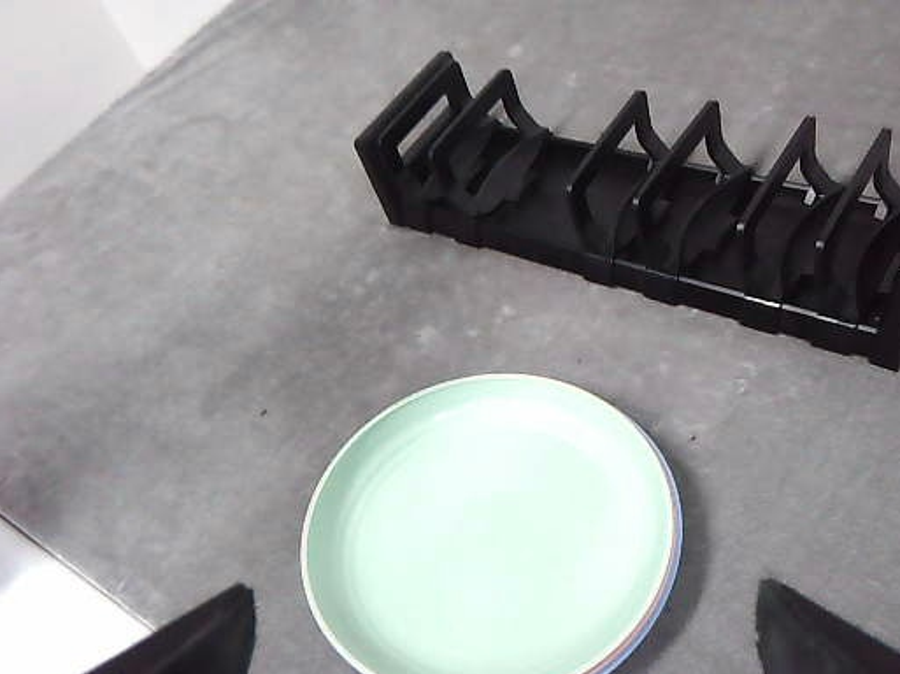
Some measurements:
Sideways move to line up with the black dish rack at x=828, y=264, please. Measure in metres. 0.181 m right.
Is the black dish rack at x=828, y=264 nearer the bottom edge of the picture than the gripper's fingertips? No.
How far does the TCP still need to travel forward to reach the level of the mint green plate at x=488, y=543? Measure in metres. 0.291 m.
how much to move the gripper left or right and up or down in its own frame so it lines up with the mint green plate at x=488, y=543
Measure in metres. 0.010 m left / 0.158 m down.
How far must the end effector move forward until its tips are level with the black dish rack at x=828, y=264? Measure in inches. 13.5 in.
